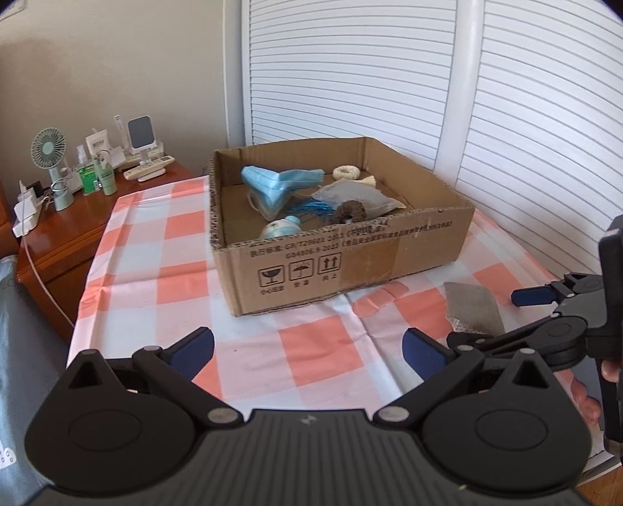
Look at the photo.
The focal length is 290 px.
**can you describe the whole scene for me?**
a cardboard box holding a blue face mask and some other small things is on a table with a red and white checked cloth. black grippers reach in from the bottom and the right, where part of someone's hand is visible. behind it are white slatted panels, and a wooden side table on the left has a small green fan and other bits on it.

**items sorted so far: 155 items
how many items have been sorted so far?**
155 items have been sorted so far.

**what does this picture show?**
an open cardboard box with a few small items in it sits on a checked cloth, with black gripper arms in the foreground.

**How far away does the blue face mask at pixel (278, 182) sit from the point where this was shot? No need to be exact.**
30 cm

